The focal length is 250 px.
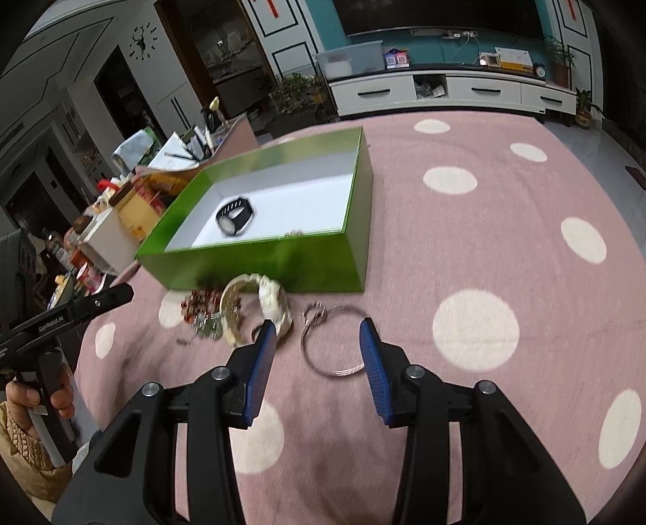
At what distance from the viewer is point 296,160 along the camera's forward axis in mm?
341

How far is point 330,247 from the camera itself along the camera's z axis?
0.568 feet

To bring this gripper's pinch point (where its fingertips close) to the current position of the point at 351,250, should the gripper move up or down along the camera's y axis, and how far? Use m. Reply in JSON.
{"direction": "up", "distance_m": 0.045}

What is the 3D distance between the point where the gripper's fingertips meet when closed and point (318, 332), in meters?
0.07

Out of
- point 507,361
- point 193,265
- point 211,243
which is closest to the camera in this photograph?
point 507,361

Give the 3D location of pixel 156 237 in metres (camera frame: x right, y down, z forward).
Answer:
(-0.226, -0.035, 0.289)

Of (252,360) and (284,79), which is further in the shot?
(284,79)

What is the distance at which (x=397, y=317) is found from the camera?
0.19 m

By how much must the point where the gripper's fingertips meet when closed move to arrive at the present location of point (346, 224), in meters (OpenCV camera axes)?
(0.017, -0.062, 0.034)

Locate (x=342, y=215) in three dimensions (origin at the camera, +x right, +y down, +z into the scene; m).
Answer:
(0.027, -0.056, 0.289)

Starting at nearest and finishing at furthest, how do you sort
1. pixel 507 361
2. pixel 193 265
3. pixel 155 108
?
pixel 507 361
pixel 193 265
pixel 155 108

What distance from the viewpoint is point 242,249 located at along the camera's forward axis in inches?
7.63

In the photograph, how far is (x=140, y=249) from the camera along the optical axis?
0.26 meters

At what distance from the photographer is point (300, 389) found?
17.2 cm

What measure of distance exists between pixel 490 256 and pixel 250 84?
3886mm

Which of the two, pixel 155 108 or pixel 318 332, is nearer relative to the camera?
pixel 318 332

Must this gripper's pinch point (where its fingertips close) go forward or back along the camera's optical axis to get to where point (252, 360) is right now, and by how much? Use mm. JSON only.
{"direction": "back", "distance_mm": 45}

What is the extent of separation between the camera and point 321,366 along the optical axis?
18.0 cm

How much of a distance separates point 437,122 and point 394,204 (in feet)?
0.95

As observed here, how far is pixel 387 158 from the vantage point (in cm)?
35.3

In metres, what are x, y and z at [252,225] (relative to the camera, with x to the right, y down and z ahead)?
(-0.094, -0.052, 0.335)

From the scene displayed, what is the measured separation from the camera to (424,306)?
18.5 centimetres

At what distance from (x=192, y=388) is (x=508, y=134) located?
0.54 metres

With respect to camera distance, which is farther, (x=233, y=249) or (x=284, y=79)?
(x=284, y=79)

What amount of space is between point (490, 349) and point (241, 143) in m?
0.60

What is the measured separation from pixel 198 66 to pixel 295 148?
2.74 meters

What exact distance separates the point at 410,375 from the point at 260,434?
0.14 metres
